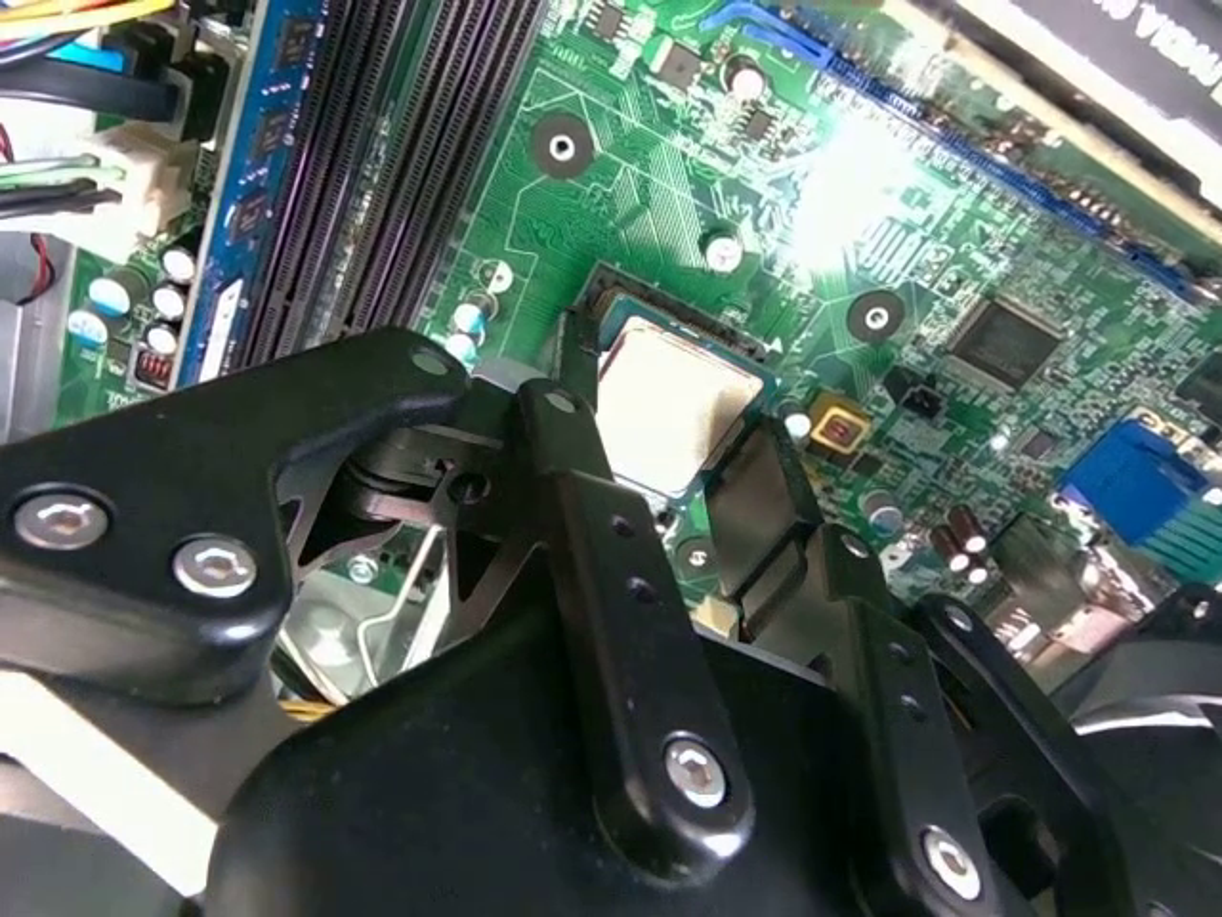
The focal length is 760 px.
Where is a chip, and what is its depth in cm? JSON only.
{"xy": [1003, 342], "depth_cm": 16.4}
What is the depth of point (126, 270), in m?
0.154
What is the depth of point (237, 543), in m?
0.066
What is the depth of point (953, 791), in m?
0.077
